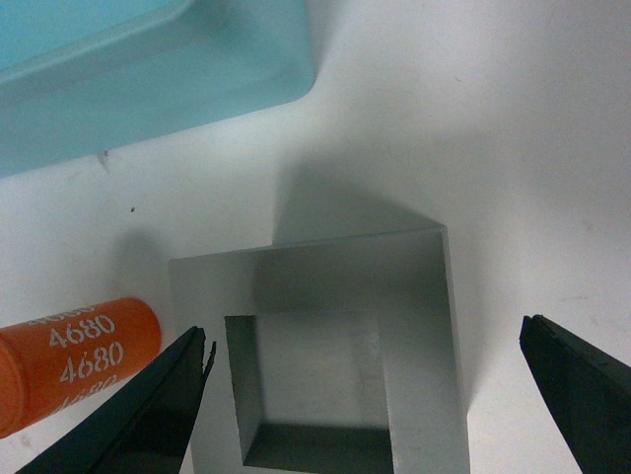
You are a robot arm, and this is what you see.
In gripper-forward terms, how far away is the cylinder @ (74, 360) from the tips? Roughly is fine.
Looks like 5 centimeters.

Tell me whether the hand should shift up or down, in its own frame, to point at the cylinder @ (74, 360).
You'd move down.

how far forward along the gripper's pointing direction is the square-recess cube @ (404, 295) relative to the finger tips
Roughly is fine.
It's 1 centimeter.

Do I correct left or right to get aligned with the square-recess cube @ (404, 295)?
It's right for the square-recess cube @ (404, 295).

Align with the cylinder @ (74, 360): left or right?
Left, I think.

